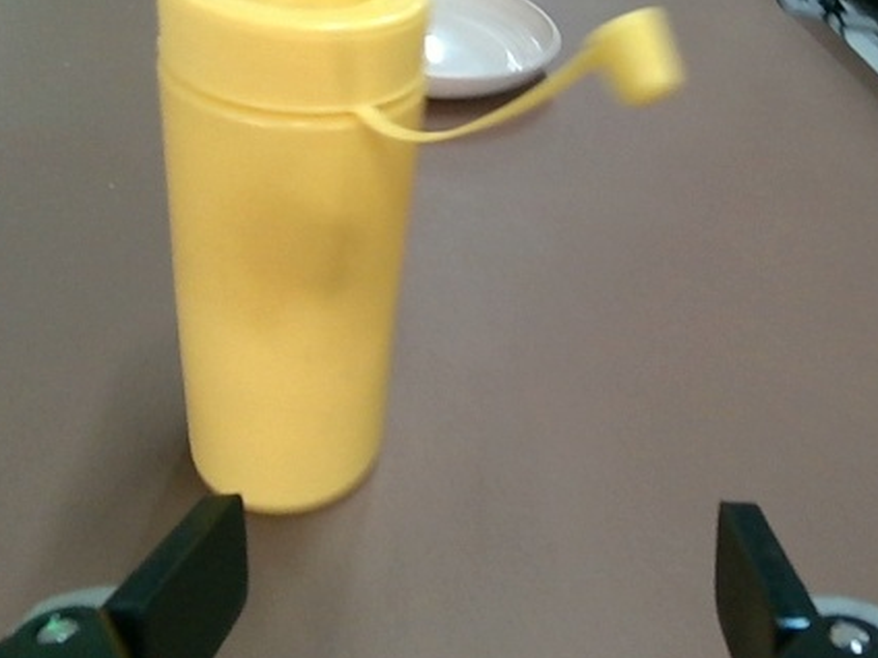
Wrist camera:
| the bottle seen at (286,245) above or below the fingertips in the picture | above |
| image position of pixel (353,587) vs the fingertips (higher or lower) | lower |
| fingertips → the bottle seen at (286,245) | 3.1 inches |
